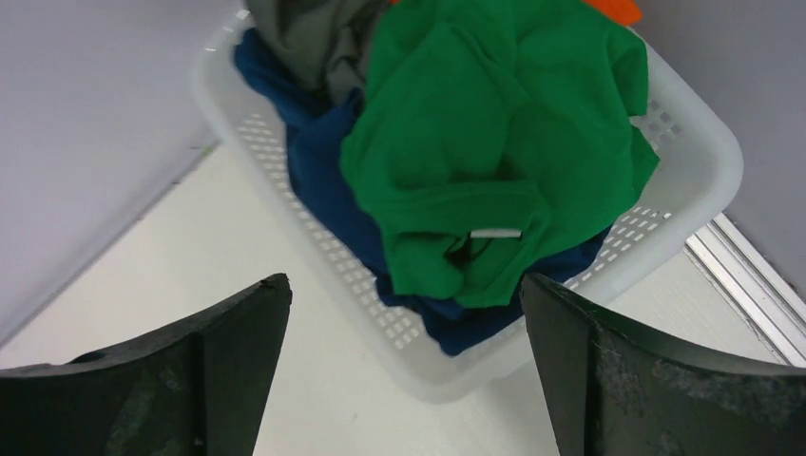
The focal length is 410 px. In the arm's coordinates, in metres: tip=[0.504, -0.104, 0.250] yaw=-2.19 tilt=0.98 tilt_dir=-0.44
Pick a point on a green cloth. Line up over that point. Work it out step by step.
Green cloth: at (493, 142)
Spot straight below the gripper: (455, 275)
Offset right in the image ≈ 0.028 m
Offset up in the image ≈ 0.079 m
Image right, in the arm's axes = (cos(yaw), sin(yaw)) = (cos(-2.19), sin(-2.19)) = (-0.580, -0.814)
Image up, in the arm's axes = (-sin(yaw), cos(yaw)) = (0.814, -0.580)
Move = offset right × image right + offset up × image up = 0.028 × (-0.580, -0.814) + 0.079 × (0.814, -0.580) = (0.048, -0.069) m
New position = tip + move = (0.504, -0.104) + (0.048, -0.069) = (0.552, -0.173) m
Distance to move = √(0.048² + (-0.069)²) = 0.084 m
Lined up before moving (within 0.02 m)? 0.084 ≥ 0.02, so no
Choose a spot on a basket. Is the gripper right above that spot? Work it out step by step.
Basket: at (692, 187)
Spot straight below the gripper: (455, 275)
Offset right in the image ≈ 0.148 m
Offset up in the image ≈ 0.054 m
Image right, in the arm's axes = (cos(yaw), sin(yaw)) = (cos(-2.19), sin(-2.19)) = (-0.580, -0.814)
Image up, in the arm's axes = (-sin(yaw), cos(yaw)) = (0.814, -0.580)
Move = offset right × image right + offset up × image up = 0.148 × (-0.580, -0.814) + 0.054 × (0.814, -0.580) = (-0.042, -0.152) m
New position = tip + move = (0.504, -0.104) + (-0.042, -0.152) = (0.462, -0.256) m
Distance to move = √((-0.042)² + (-0.152)²) = 0.158 m
Lined up (within 0.02 m)? 0.158 ≥ 0.02, so no
